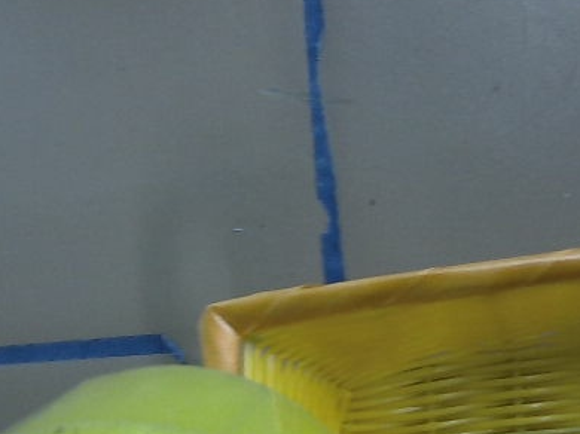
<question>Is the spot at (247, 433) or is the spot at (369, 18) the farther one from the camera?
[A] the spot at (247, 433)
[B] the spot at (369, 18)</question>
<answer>[B] the spot at (369, 18)</answer>
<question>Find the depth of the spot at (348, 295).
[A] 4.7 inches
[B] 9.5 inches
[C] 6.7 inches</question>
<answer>[B] 9.5 inches</answer>
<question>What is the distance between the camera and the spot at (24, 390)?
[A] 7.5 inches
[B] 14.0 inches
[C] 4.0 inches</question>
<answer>[B] 14.0 inches</answer>
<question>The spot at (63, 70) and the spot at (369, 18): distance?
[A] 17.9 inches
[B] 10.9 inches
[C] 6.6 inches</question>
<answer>[C] 6.6 inches</answer>
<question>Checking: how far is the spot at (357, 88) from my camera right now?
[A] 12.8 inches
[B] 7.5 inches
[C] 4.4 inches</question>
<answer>[A] 12.8 inches</answer>
